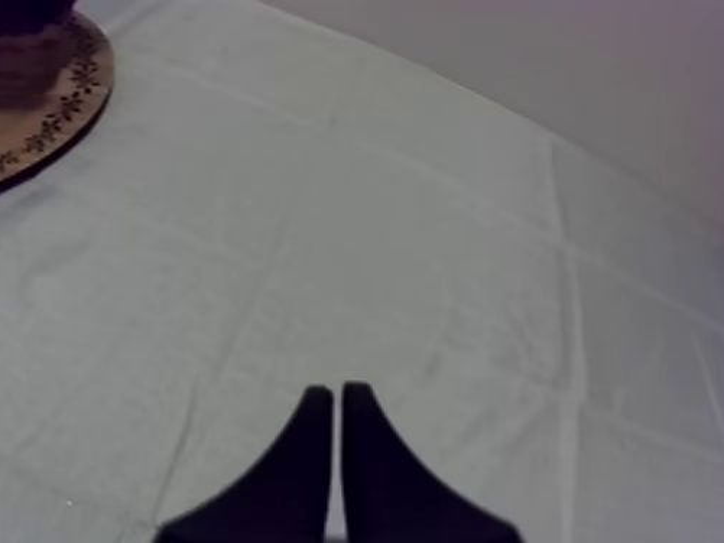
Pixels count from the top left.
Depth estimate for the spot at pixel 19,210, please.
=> roughly 32.5 cm
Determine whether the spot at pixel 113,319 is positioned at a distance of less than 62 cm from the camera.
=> yes
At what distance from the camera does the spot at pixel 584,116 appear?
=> roughly 58.3 cm
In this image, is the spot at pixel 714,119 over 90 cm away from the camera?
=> no
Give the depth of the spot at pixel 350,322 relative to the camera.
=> roughly 33.8 cm
